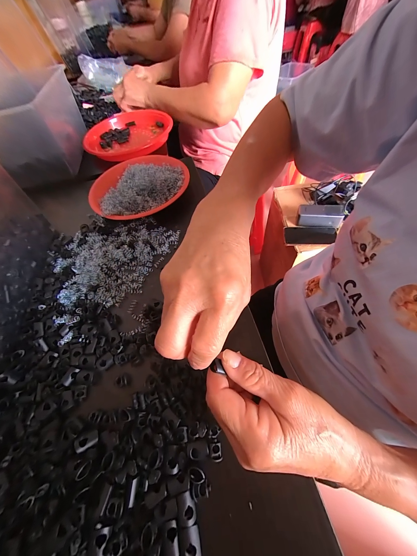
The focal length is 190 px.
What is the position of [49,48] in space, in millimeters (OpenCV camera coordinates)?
(-814, -1173, 992)

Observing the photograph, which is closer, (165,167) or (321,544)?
(321,544)

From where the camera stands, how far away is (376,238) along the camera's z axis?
187mm

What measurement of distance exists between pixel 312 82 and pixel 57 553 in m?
0.498

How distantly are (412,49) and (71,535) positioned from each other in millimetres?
465

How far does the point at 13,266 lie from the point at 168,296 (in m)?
0.281

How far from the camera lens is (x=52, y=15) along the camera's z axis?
122.1 centimetres

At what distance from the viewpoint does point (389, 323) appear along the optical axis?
0.180m

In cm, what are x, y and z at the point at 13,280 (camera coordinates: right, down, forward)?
(-27.2, 0.4, 27.0)

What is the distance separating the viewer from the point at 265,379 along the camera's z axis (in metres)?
0.150

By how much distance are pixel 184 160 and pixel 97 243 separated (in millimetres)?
285

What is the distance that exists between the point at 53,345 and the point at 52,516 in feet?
0.517

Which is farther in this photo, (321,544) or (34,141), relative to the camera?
(34,141)

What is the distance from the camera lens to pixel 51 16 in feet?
4.045

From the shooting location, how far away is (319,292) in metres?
0.280

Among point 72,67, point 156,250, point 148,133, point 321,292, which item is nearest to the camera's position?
point 321,292

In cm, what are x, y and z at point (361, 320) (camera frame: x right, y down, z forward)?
(16.6, 4.7, 21.0)

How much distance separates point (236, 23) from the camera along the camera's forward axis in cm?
45.4

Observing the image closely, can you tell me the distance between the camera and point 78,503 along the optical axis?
0.164 meters

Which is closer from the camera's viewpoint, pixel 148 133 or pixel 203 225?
pixel 203 225

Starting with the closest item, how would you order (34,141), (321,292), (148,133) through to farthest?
1. (321,292)
2. (34,141)
3. (148,133)

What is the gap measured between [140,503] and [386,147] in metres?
0.400

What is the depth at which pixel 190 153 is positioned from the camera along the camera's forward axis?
78.5cm
